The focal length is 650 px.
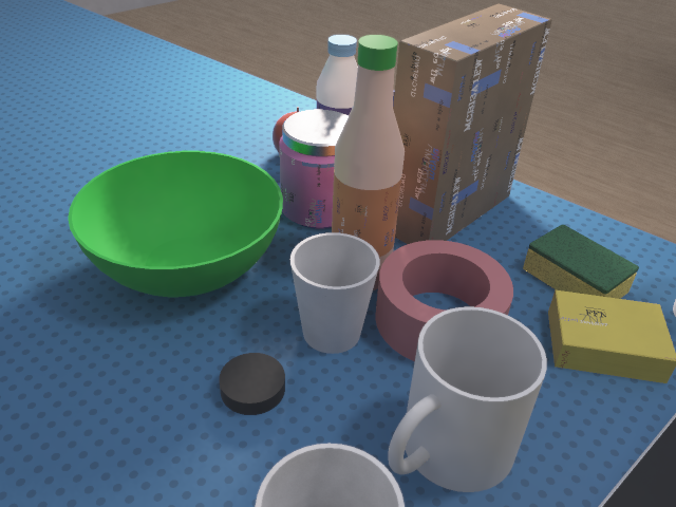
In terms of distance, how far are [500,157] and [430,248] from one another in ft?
0.53

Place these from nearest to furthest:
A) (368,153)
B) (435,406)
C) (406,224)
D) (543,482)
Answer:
(435,406)
(543,482)
(368,153)
(406,224)

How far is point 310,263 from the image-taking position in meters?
0.55

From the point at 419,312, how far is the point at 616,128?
2.22m

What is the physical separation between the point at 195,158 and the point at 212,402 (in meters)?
0.27

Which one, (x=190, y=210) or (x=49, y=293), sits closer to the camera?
(x=49, y=293)

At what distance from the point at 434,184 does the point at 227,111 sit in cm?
40.1

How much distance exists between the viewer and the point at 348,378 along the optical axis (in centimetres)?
53.3

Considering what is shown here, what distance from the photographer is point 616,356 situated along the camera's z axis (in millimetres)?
532

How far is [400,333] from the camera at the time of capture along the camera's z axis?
543 millimetres

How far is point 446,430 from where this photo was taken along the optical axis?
1.388ft

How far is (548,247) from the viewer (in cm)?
62.8

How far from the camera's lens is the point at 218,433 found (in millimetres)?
487

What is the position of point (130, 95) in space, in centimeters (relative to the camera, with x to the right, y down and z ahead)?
(-29.8, -22.7, 93.0)

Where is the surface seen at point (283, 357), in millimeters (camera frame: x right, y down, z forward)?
(-46, 88, 549)

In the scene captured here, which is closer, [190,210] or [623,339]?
[623,339]

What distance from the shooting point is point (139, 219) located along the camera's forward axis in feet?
2.16
